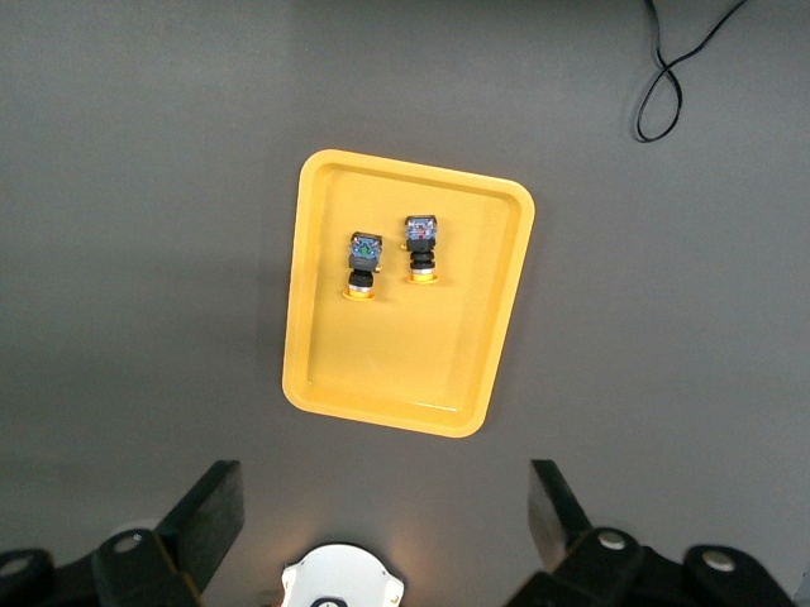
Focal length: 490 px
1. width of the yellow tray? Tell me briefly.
Maybe 265 mm.
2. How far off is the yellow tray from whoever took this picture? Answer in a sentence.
The yellow tray sits about 643 mm away.
